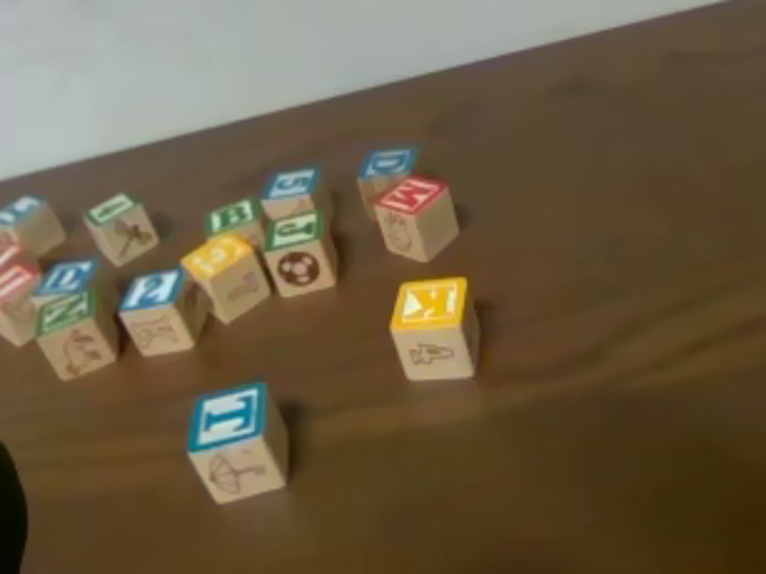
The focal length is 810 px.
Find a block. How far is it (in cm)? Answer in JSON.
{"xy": [240, 447], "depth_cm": 30.1}
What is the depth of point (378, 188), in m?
0.45
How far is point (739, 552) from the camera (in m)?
0.25
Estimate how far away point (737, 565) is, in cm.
24.6
